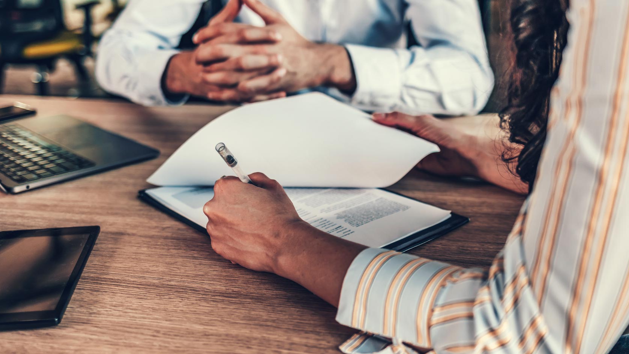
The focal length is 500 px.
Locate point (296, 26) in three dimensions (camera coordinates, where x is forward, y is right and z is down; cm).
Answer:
(131, -5, -39)

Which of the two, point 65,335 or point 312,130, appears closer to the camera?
point 65,335

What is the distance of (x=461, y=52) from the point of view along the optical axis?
1155 mm

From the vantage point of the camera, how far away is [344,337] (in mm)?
408

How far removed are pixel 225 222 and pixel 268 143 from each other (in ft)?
0.60

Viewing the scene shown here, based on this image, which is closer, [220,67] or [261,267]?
[261,267]

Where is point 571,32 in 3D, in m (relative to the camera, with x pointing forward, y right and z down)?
(0.34, 0.18, -0.10)

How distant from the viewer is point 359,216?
1.96ft

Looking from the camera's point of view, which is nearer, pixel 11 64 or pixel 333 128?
pixel 333 128

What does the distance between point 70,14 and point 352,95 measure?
17.7ft

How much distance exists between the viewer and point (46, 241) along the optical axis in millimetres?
531

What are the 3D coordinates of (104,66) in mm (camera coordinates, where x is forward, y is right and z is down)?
(1229, -516, -272)

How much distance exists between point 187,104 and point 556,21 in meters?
0.87

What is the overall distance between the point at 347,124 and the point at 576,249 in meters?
0.45

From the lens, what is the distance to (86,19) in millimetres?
3041

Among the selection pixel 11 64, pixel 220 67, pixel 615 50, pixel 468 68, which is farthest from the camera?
pixel 11 64

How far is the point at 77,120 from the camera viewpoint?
96cm

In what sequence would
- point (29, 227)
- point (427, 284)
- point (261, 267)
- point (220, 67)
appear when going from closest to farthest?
point (427, 284)
point (261, 267)
point (29, 227)
point (220, 67)

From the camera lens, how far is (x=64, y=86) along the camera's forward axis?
392 cm

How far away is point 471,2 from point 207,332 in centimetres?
108

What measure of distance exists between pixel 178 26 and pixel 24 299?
108 centimetres

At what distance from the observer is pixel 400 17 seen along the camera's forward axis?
131 centimetres

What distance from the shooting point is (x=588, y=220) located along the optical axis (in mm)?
317
